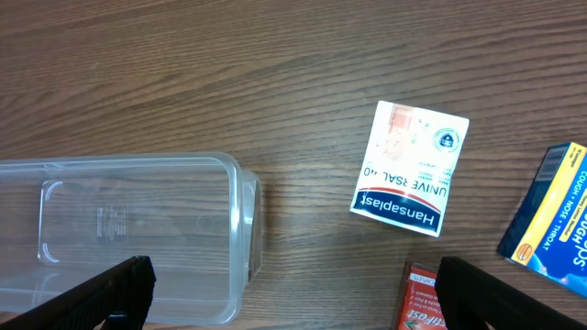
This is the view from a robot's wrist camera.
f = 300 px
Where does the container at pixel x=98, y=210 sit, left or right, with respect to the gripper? left
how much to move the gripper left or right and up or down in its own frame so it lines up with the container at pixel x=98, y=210 left 24.0 centimetres, down 13.3 centimetres
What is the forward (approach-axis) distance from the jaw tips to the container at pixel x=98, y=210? approx. 23.6 centimetres
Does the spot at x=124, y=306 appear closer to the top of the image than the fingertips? no
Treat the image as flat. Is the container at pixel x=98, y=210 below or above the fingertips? above
